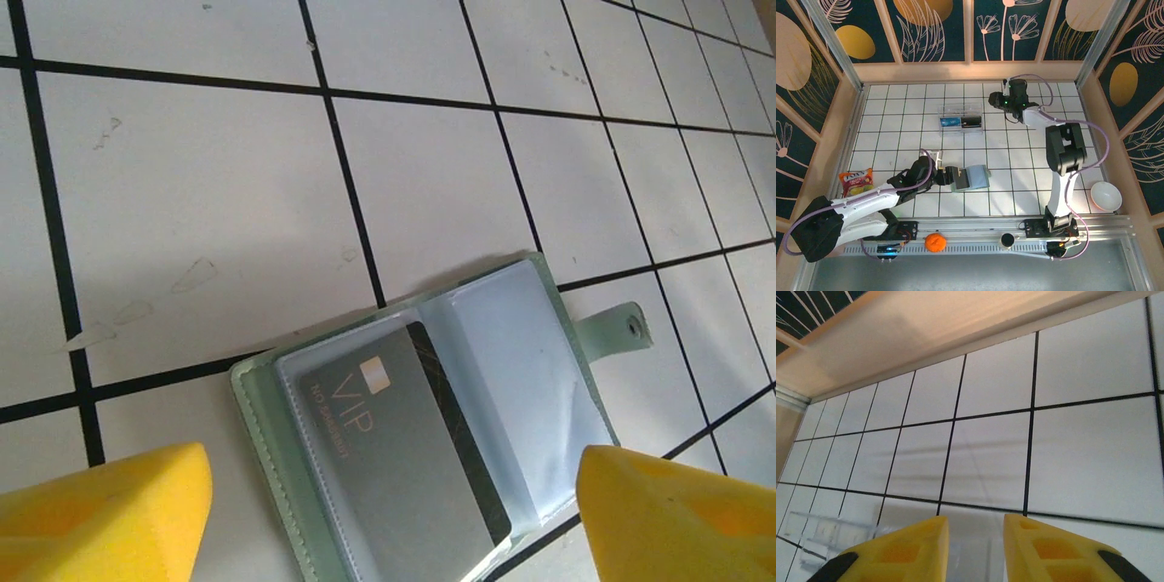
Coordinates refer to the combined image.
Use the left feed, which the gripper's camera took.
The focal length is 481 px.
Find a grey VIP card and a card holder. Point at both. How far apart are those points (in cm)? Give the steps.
Grey VIP card: pixel (388, 456), depth ~ 15.8 cm
Card holder: pixel (516, 352), depth ~ 19.7 cm
Offset across the image ~ 6.0 cm
Depth offset = 19.7 - 15.8 = 3.9 cm
Straight-line distance = sqrt(offset across the image**2 + depth offset**2) = sqrt(6.0**2 + 3.9**2) = 7.2 cm
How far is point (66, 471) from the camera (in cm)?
12.2
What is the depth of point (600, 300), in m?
0.255
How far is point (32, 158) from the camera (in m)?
0.135
